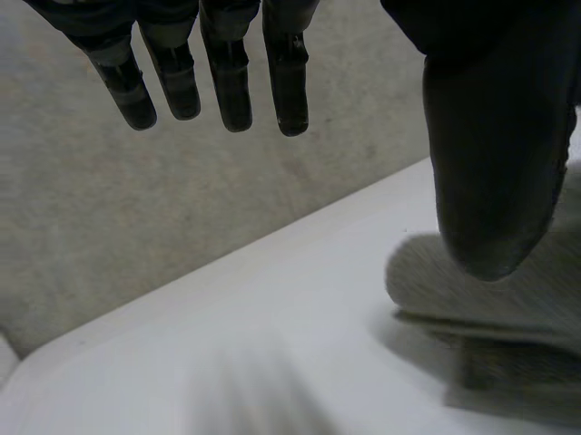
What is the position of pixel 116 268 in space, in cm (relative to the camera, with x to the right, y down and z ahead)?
(-32.2, 8.9, 65.3)

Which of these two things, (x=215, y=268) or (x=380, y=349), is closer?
(x=380, y=349)

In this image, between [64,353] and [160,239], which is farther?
[160,239]

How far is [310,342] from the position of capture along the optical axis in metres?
0.346

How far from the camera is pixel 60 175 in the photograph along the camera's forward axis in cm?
60.0

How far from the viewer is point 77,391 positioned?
430 millimetres

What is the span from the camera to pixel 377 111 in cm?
79.5

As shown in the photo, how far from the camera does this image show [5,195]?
0.578m

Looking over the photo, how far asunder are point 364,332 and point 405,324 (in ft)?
0.126

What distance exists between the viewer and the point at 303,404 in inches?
10.91

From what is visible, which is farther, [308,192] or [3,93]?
[308,192]

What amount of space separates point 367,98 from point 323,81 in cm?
11.0

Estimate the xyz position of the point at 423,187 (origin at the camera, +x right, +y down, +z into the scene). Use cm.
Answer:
(24.4, -6.2, 65.8)

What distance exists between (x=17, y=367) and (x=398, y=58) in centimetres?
94.1

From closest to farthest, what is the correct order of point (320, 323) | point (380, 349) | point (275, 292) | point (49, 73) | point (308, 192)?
point (380, 349) < point (320, 323) < point (275, 292) < point (49, 73) < point (308, 192)

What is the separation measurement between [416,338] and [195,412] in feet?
0.670

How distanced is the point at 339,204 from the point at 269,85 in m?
0.280

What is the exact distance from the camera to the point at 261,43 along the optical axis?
2.247ft

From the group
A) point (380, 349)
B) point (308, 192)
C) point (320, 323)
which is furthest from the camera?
point (308, 192)

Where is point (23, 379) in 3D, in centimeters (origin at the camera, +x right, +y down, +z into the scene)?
(-39.7, 23.6, 52.3)

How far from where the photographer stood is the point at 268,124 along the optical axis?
2.339 feet

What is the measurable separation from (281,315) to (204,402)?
12.5 centimetres

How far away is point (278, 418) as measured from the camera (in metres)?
0.274
